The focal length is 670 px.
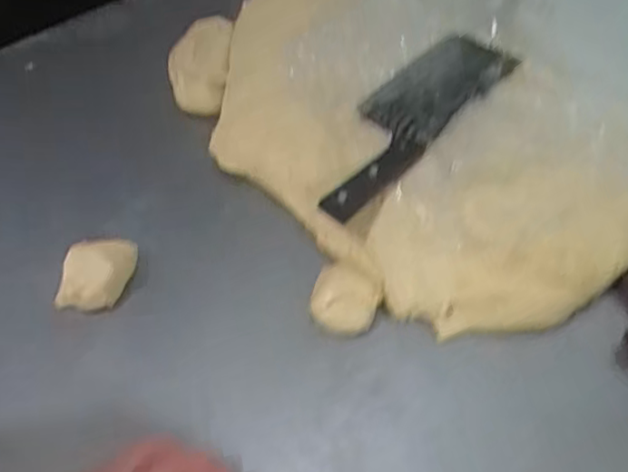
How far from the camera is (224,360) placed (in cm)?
56.5

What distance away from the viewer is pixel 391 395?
544 mm

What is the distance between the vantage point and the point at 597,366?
55.0 cm

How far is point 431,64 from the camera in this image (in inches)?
26.16

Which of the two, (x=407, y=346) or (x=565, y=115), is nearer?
(x=407, y=346)

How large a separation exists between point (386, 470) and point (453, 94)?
351 mm

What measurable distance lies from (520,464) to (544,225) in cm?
19.3

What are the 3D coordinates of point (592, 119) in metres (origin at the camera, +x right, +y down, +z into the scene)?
(0.253, -0.106, 0.611)

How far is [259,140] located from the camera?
0.70 metres

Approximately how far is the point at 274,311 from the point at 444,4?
413mm

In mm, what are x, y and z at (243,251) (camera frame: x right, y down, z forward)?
(-61, 14, 585)

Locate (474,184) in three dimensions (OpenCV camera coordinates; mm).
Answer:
(137, -44, 575)

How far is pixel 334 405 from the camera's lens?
0.54 meters

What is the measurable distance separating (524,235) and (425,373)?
140 mm

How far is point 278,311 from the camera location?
0.57 m

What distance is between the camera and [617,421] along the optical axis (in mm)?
535

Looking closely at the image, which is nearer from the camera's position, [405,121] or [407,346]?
[407,346]

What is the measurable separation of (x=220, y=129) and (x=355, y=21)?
18.0 centimetres

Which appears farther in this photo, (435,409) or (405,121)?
(405,121)

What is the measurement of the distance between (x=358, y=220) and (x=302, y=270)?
6.5cm

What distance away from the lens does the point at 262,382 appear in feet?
1.81
